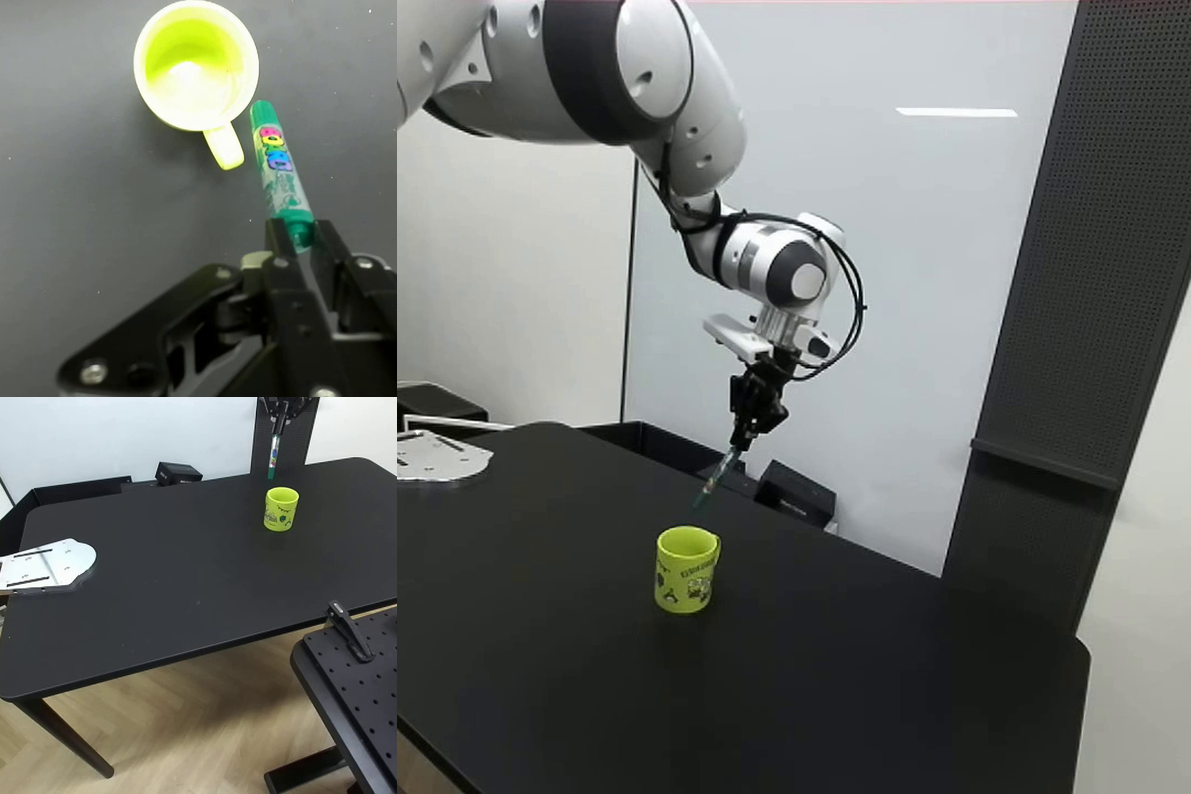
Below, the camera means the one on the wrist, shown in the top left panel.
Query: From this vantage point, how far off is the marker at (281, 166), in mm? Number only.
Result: 198
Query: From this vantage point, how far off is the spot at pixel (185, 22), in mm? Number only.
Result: 308
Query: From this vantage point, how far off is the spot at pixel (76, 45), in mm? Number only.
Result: 363
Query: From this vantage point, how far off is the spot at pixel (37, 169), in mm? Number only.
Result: 376
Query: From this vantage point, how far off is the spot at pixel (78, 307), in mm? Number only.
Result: 398
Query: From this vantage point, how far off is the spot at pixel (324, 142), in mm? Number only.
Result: 393
